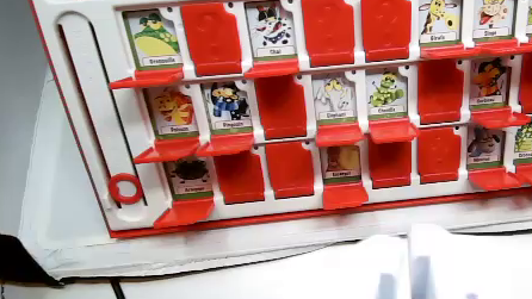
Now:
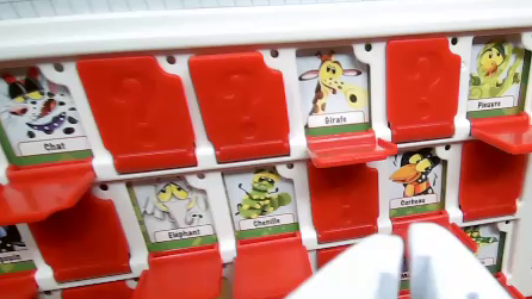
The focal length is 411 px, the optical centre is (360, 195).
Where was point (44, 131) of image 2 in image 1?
[272, 42]
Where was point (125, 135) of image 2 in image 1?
[318, 41]
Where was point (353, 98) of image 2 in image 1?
[450, 23]
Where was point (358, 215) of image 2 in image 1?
[448, 105]
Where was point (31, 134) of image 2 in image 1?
[265, 43]
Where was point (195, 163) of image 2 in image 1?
[353, 61]
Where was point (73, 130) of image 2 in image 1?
[287, 41]
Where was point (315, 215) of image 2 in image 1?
[419, 103]
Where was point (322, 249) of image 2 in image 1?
[422, 128]
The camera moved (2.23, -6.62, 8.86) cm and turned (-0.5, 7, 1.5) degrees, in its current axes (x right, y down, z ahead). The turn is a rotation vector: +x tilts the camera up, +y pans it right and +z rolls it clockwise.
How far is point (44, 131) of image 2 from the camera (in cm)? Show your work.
In image 1: (272, 42)
Lens distortion: small
Without the rotation = (272, 42) rotated by (0.5, -7, -1.5) degrees = (213, 36)
Disparity in x = 213 − 44 = 169 px
Pixels from centre = 213 − 360 = -147 px
Depth = (focal length × move right − pixels from centre × move ahead) / disparity = (411 × 2.23 − (-147) × 8.86) / 169 = (916.53 − (-1302.42)) / 169 = 2218.95 / 169 = 13.1 cm
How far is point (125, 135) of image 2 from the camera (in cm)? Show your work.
In image 1: (318, 41)
Lens distortion: small
Without the rotation = (318, 41) rotated by (0.5, -7, -1.5) degrees = (262, 35)
Disparity in x = 262 − 125 = 137 px
Pixels from centre = 262 − 360 = -98 px
Depth = (focal length × move right − pixels from centre × move ahead) / disparity = (411 × 2.23 − (-98) × 8.86) / 137 = (916.53 − (-868.28)) / 137 = 1784.81 / 137 = 13.0 cm
